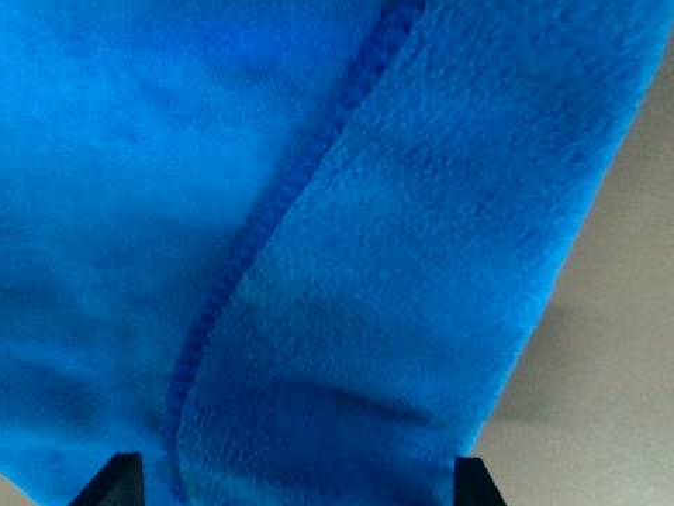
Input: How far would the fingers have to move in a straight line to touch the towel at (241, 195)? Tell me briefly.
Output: Roughly 8.8 cm.
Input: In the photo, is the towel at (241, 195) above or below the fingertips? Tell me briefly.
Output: The towel at (241, 195) appears above the fingertips in the photo.
